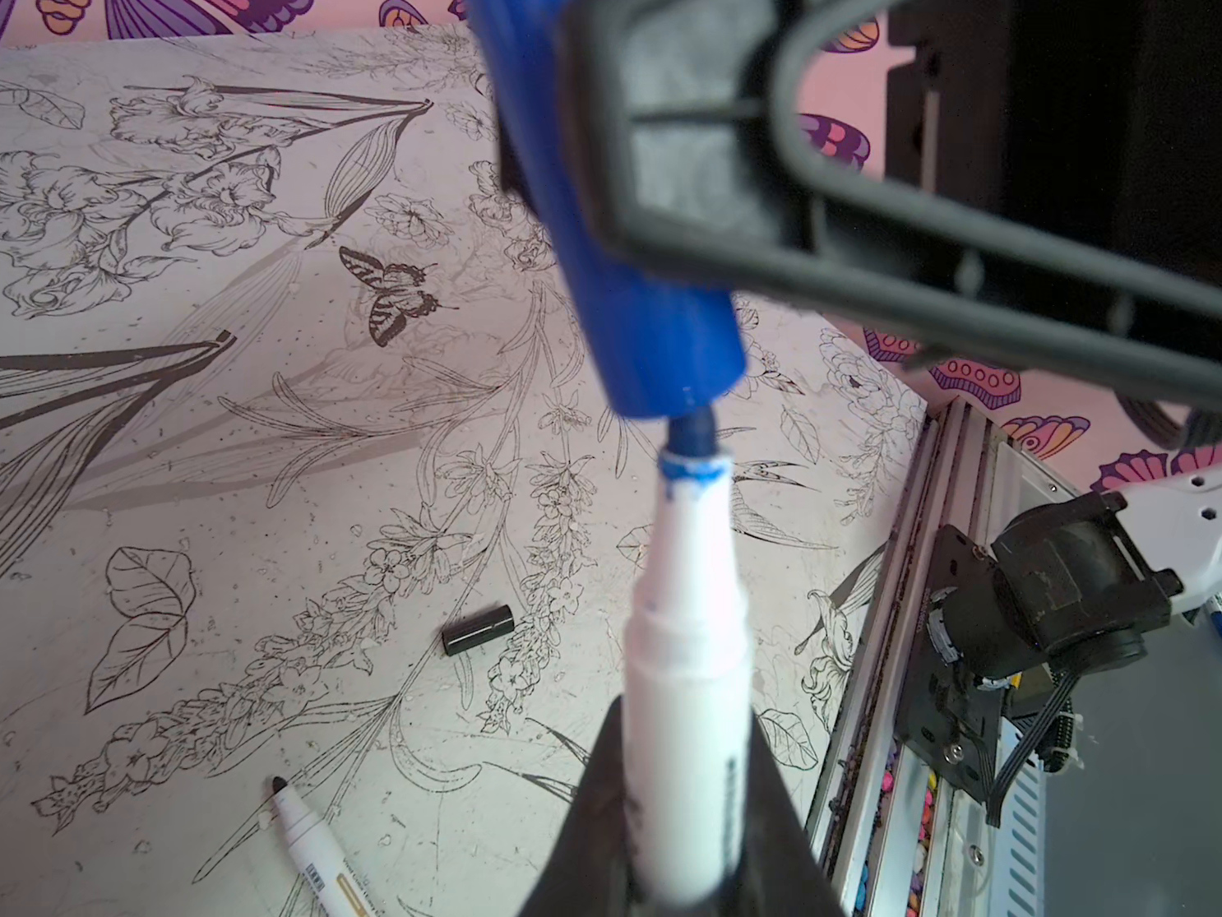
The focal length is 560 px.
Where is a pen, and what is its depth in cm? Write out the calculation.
Location: (663, 660)
Endpoints: (624, 657), (752, 657)
Apparent size = 752 - 624 = 128 px
True size ≈ 1.3 cm
Depth = focal length · true size / apparent size = 560 · 1.3 / 128 = 5.7 cm
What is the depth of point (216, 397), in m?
0.307
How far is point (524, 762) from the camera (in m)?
0.270
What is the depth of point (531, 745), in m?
0.275
